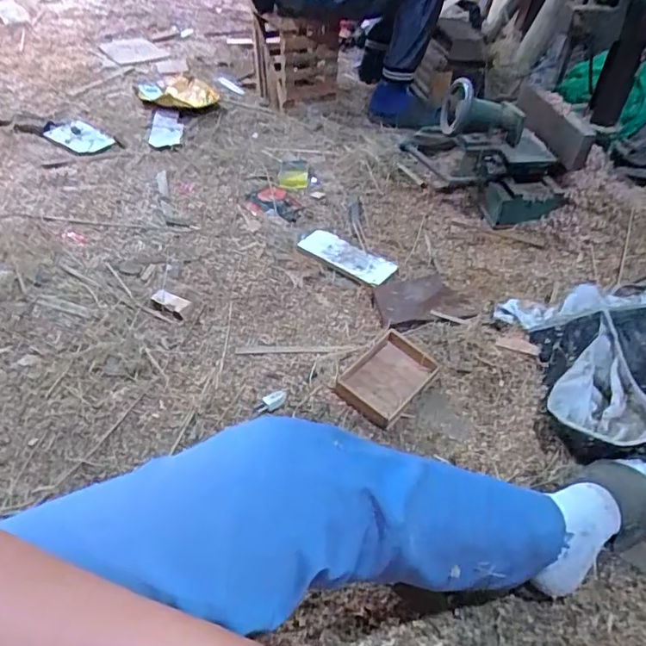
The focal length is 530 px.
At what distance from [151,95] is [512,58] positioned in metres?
1.306

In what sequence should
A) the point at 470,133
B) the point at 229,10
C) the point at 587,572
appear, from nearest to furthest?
the point at 587,572 < the point at 470,133 < the point at 229,10

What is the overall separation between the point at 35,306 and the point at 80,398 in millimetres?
247

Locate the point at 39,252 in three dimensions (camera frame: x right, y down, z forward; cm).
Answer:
(-57.8, -14.3, 108.8)

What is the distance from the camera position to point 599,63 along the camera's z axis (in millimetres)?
1346

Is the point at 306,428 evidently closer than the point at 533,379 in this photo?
Yes

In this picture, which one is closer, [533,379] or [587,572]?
[587,572]

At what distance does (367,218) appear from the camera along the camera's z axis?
128.2cm

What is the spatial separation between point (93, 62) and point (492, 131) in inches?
55.46

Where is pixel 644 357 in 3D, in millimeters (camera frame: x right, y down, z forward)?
(509, 54, 846)

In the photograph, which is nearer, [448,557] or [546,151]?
[448,557]

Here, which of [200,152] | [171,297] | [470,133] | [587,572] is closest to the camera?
[587,572]

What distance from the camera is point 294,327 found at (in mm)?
1034

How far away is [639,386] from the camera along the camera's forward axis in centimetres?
83.9

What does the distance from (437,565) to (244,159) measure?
1181 millimetres

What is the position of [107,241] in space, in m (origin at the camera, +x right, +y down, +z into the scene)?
(-0.474, -0.179, 1.173)

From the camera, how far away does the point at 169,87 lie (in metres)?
1.694

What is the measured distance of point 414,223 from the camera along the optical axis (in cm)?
125.8

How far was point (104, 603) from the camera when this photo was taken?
1.085 feet

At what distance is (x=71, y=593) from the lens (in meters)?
0.322

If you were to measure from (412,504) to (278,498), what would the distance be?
150 millimetres

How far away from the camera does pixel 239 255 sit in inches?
46.00

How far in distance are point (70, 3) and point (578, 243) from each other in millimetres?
2315
